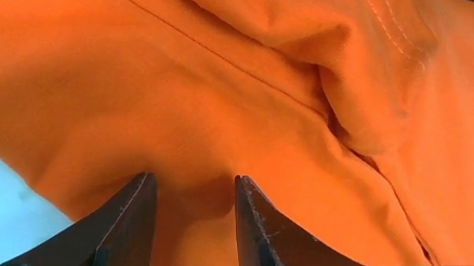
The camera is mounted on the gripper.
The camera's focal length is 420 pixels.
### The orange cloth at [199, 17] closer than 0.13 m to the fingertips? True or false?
true

